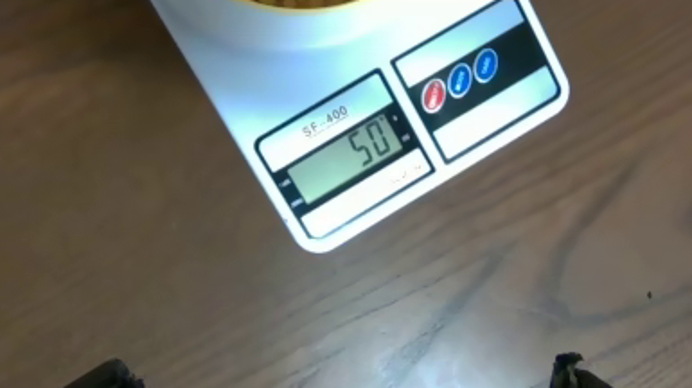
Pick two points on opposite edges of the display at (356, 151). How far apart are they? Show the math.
Real size ≈ 5.1 cm
Edge pixels: (297, 186), (392, 131)
Size in the image = sqrt((392 - 297)^2 + (186 - 131)^2) = 110 px
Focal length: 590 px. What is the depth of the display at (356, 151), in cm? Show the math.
Distance from the camera = focal length * real size / size in the image = 590 * 5.1 / 110 = 27.4 cm
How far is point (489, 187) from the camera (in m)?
0.294
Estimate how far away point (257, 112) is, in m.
0.262
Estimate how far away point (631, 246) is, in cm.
30.1
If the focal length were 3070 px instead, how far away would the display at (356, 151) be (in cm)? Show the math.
Distance from the camera = focal length * real size / size in the image = 3070 * 5.1 / 110 = 142.3 cm
